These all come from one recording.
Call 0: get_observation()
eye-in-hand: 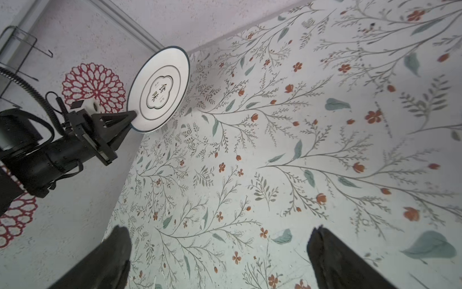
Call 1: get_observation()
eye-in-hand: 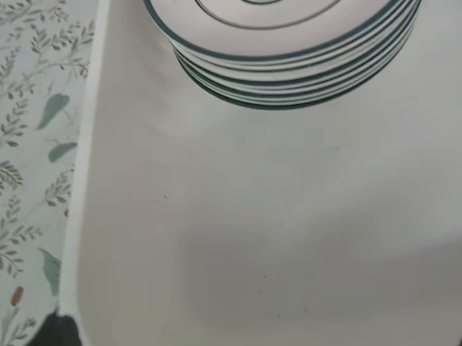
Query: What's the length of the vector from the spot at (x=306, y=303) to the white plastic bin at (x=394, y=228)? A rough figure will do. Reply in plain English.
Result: I'd say 61mm.
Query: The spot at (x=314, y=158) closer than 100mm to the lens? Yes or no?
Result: No.
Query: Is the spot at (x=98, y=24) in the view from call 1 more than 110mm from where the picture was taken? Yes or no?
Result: Yes.
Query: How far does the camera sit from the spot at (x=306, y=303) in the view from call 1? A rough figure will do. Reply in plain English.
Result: The depth is 216mm.
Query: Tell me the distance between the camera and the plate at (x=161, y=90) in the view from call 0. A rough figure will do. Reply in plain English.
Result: Approximately 385mm.
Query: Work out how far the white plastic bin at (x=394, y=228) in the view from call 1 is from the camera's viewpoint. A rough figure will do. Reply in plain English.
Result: The white plastic bin at (x=394, y=228) in the view from call 1 sits about 218mm away.
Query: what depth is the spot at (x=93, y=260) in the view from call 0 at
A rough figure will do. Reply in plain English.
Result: The depth is 72mm.
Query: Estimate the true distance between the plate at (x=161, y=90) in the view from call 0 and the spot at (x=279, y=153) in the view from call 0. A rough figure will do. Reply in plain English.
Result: About 268mm apart.
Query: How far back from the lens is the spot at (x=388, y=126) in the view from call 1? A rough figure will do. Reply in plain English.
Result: Around 240mm.
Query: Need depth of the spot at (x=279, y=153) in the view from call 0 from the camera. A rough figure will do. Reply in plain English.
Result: 293mm, roughly.
